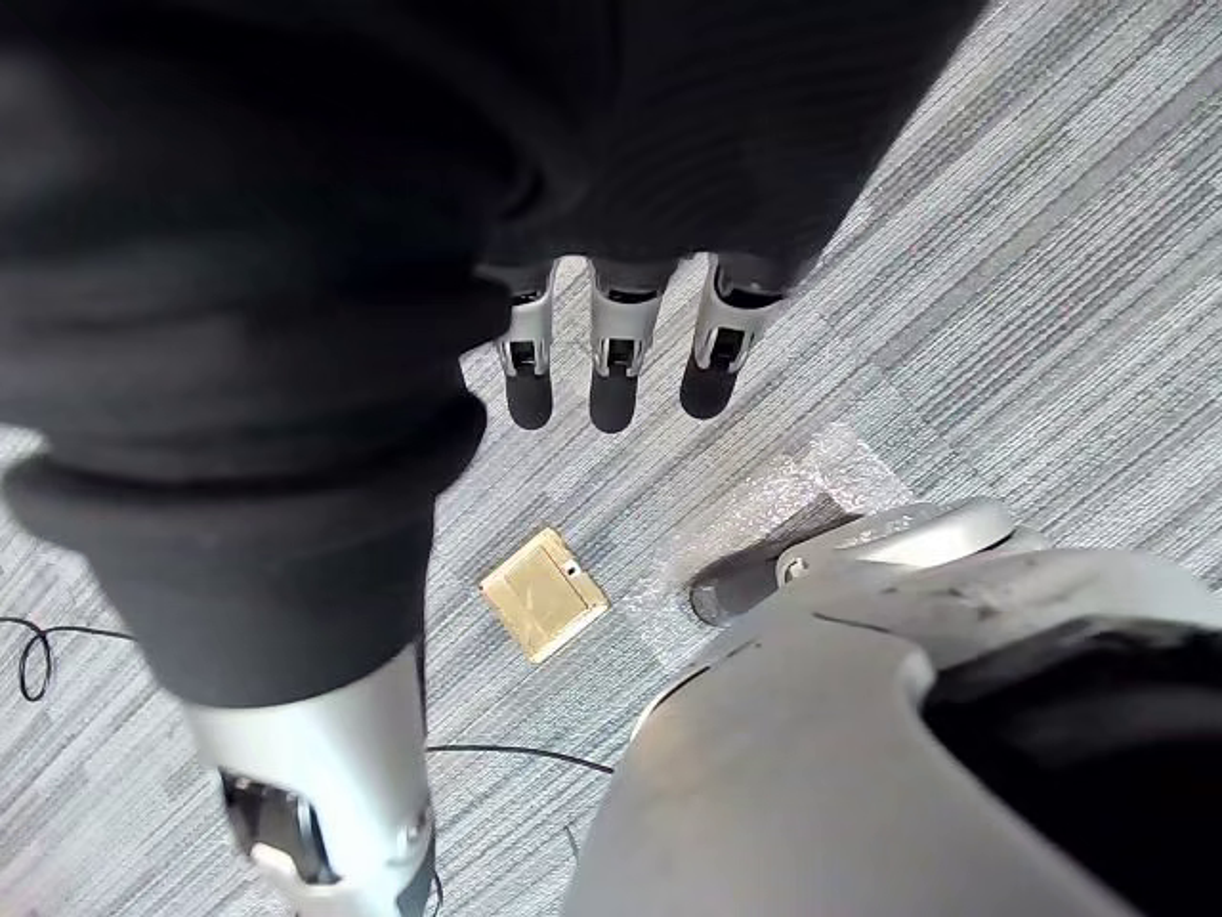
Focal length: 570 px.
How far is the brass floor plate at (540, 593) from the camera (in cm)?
60.8
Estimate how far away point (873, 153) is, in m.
0.07
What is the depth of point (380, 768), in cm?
7.3
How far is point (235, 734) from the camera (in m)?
0.06
